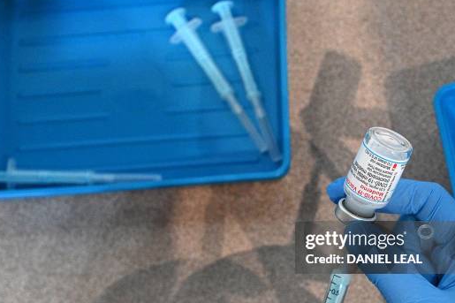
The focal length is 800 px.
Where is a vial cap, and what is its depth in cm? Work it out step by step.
Location: (349, 215)
Opposite edges: (335, 209), (375, 220)
Size in pixels = √((375 - 335)² + (220 - 209)²) = 41 px
Real size ≈ 2.1 cm
Depth = focal length × real size / size in pixels = 800 × 2.1 / 41 = 41.0 cm
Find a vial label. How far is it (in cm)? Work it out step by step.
Location: (374, 176)
Opposite edges: (352, 166), (396, 185)
Size in pixels = √((396 - 352)² + (185 - 166)²) = 48 px
Real size ≈ 2.3 cm
Depth = focal length × real size / size in pixels = 800 × 2.3 / 48 = 38.3 cm
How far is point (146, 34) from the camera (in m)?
0.613
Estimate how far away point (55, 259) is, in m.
0.574
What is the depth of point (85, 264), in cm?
57.2
